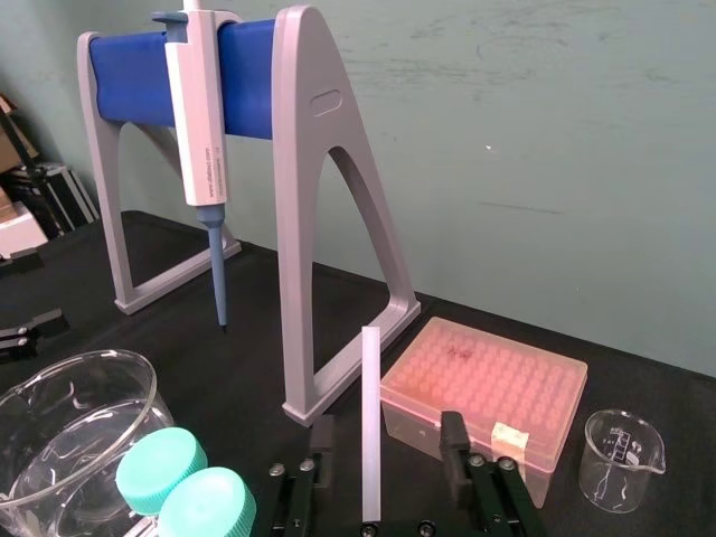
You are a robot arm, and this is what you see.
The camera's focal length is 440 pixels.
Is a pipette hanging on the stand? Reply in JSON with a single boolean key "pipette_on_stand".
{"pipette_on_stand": true}
Is the point at [371, 425] nearer the camera than the spot at pixel [533, 321] is? Yes or no?
yes
From where this photo was taken, how far away is the spot at pixel [661, 299]? (Unit: mm) Number only.
594
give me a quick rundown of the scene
A black lab bench sits against a scuffed grey-green wall, with a grey and blue stand holding a pipette. Near the front are a large glass beaker, two turquoise caps, an upright white strip and black gripper parts, with a translucent pink box and a small beaker to the right. Some boxes and other clutter are visible at the far left.
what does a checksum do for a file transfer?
It lets the receiver check whether the data was corrupted or changed along the way.
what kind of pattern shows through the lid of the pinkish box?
Rows of round bumps in a grid
